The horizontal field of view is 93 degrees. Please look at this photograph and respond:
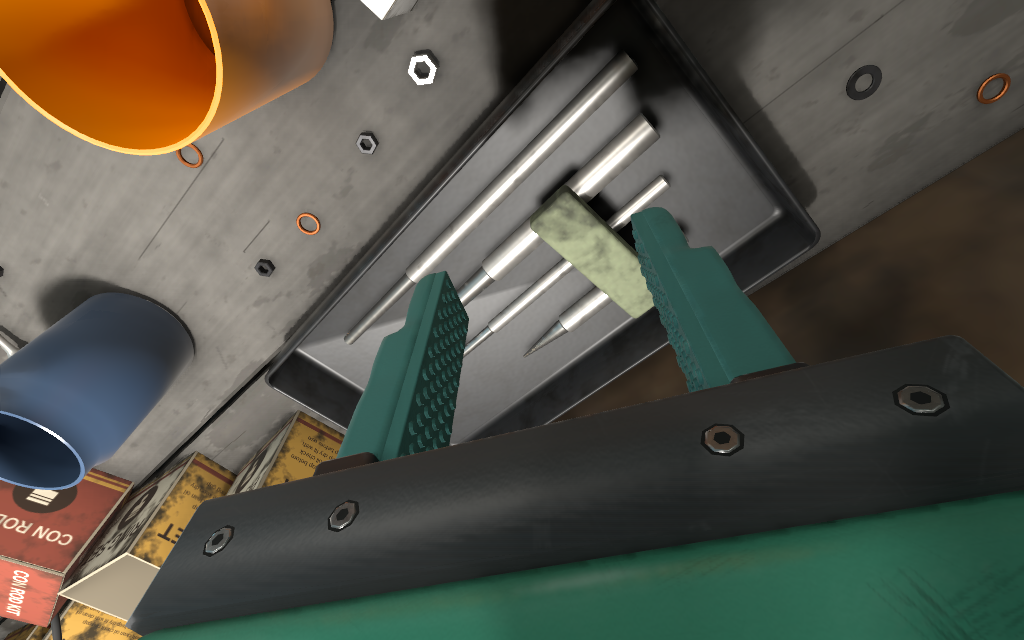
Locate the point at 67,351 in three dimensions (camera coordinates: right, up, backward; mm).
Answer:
(-249, -18, -272)

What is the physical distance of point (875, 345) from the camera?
9.21 inches

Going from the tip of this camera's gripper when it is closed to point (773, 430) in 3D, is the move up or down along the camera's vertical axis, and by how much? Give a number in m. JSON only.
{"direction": "down", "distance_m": 0.028}

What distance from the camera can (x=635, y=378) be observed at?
33.8 centimetres

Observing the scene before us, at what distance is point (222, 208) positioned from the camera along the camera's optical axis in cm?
28.7

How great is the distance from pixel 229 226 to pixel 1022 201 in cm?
41.5

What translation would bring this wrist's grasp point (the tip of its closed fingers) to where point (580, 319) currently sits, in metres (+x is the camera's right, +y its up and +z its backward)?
(0.033, -0.015, -0.156)

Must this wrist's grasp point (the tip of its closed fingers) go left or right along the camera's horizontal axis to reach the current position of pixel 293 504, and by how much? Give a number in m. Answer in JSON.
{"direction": "left", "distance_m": 0.042}

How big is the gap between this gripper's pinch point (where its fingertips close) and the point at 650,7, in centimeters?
12.4

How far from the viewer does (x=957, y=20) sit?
22.6 cm

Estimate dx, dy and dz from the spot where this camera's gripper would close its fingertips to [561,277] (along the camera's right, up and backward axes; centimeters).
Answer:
(2.0, 1.0, -14.5)

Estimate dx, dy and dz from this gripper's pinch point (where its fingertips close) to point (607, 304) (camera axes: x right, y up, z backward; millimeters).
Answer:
(50, -6, -151)

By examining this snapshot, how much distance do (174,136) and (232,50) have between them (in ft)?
0.146

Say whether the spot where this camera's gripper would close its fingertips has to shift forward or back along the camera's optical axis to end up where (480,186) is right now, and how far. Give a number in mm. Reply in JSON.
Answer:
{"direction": "forward", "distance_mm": 122}

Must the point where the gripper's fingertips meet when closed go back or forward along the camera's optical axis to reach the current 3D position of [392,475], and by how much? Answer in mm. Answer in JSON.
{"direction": "back", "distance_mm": 82}

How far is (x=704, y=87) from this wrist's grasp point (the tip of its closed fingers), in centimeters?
13.2

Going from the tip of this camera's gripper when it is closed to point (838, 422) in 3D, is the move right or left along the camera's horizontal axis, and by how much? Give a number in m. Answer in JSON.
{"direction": "right", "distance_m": 0.026}

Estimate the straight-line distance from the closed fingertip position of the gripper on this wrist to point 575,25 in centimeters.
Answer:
13.0

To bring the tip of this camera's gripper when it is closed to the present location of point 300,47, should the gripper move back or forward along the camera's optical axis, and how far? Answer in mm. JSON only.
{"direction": "forward", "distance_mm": 45}
